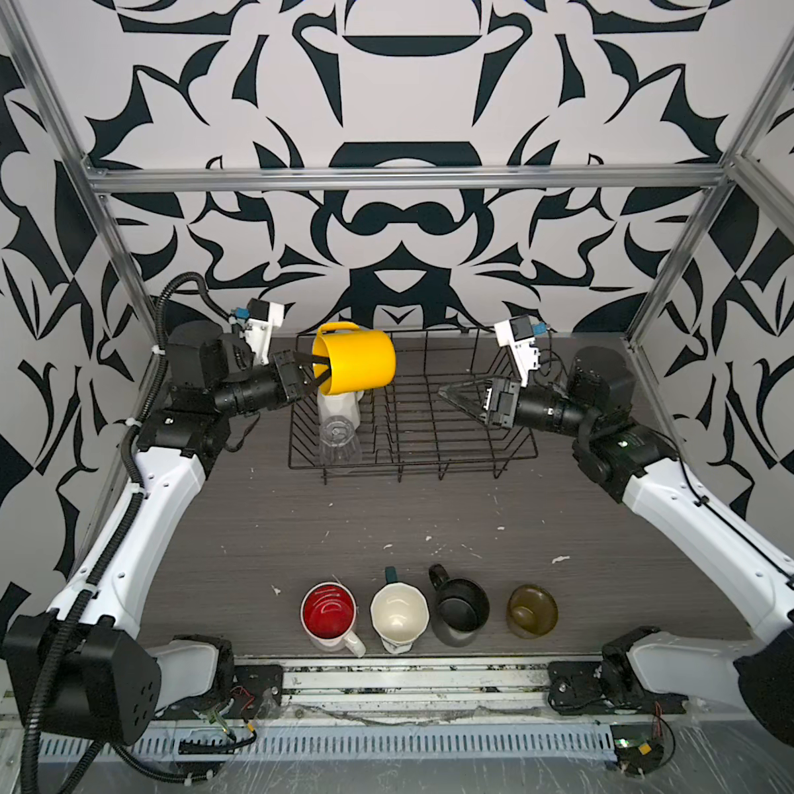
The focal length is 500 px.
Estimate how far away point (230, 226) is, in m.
1.05
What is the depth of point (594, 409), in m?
0.58
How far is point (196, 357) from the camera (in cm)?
55.0
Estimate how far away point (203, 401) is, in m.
0.58
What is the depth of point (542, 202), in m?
1.01
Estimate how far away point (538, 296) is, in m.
1.20
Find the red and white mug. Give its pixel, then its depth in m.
(327, 609), 0.815 m
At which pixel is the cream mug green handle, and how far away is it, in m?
(400, 613), 0.810 m
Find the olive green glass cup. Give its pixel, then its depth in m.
(532, 609), 0.822 m
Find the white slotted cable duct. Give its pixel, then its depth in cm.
(496, 739), 71.8 cm
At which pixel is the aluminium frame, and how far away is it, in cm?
(730, 171), 91.8 cm
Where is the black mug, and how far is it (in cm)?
(462, 605), 83.0 cm
